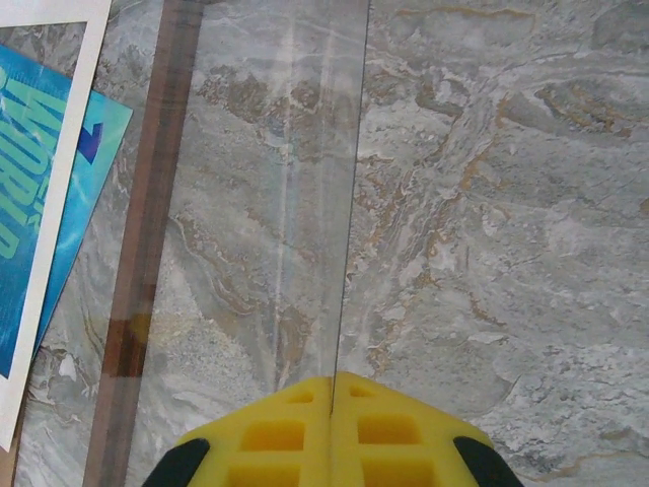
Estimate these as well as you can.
Which object has the greater depth, the point at (53, 109) or the point at (314, 251)?
I'd go with the point at (53, 109).
What's farther from the viewpoint: the point at (107, 123) or the point at (392, 308)?
The point at (107, 123).
The point at (182, 126) is how far from the camera?
Close to 26.8 cm.
